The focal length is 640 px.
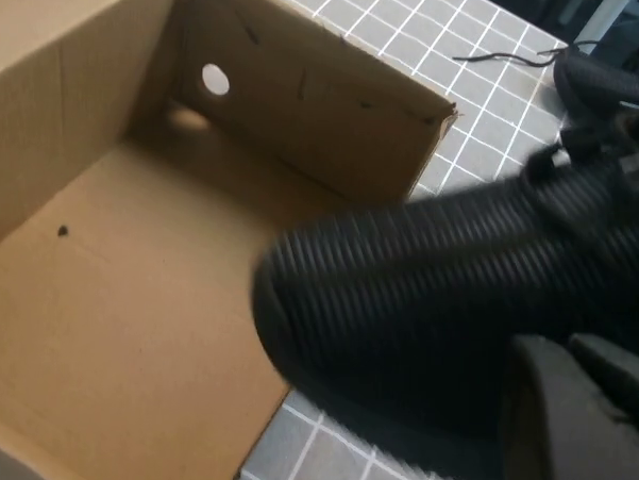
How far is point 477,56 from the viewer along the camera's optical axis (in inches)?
26.63

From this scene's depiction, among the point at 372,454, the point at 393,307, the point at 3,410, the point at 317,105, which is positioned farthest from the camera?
the point at 317,105

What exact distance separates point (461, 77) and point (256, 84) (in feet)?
0.865

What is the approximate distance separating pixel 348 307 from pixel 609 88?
609mm

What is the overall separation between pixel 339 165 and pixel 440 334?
0.361 m

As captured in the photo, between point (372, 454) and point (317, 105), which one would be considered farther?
point (317, 105)

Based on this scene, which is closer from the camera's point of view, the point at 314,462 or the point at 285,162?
the point at 314,462

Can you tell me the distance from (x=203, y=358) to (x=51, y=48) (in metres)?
0.198

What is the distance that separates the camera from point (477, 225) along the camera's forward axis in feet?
0.464

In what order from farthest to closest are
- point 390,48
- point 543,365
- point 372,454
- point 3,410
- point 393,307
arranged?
point 390,48 > point 372,454 > point 3,410 > point 393,307 > point 543,365

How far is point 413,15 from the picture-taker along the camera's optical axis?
687mm

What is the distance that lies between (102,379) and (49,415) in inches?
1.31

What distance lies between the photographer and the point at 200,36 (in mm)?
466

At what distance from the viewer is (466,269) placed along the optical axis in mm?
134

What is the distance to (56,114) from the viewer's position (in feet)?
1.284

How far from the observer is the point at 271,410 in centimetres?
39.0

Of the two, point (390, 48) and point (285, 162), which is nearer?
point (285, 162)

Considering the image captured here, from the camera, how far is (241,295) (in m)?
0.430

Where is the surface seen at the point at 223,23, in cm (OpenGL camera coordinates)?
(-6.6, 14.8, -44.7)

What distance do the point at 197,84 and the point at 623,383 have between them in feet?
1.484

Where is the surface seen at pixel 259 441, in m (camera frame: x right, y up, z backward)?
(-0.035, -0.120, -0.383)

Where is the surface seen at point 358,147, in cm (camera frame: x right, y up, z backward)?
(2.8, 6.6, -46.2)

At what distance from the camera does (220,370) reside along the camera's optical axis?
39.4 cm
